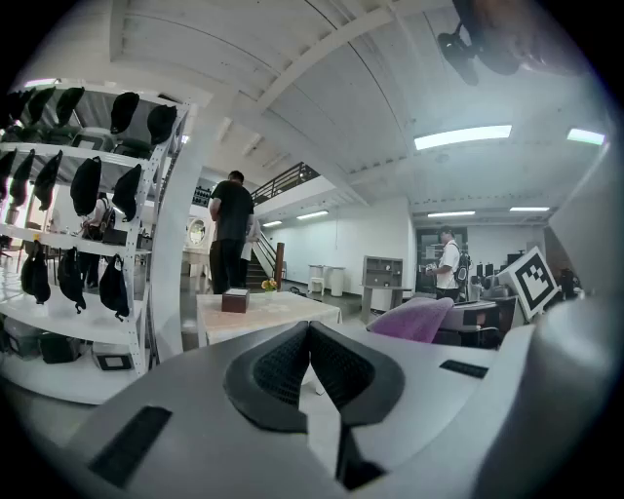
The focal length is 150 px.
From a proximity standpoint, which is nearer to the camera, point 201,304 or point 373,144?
point 201,304

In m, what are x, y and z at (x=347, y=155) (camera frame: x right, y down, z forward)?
(0.653, -1.593, 2.189)

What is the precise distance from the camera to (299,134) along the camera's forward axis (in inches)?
70.57

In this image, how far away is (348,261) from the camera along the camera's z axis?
151.39 inches

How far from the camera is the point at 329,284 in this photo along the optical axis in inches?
156.83

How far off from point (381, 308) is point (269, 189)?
5.39 m

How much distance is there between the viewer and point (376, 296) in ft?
9.97

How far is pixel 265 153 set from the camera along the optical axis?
6146mm

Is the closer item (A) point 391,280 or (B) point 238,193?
(B) point 238,193

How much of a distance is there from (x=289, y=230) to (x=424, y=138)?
4.88 meters

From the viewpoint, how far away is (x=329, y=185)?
2944 millimetres

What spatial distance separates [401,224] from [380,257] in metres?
1.02

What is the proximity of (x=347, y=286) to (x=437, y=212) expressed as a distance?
2.94 m

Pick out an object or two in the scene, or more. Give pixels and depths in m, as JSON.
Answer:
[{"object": "table", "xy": [263, 318], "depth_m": 0.674}]

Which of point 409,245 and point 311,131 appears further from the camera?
point 409,245

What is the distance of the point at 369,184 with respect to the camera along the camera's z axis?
9.674ft

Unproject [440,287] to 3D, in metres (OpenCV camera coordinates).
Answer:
(1.812, 0.513, 1.605)

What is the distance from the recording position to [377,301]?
3.01m
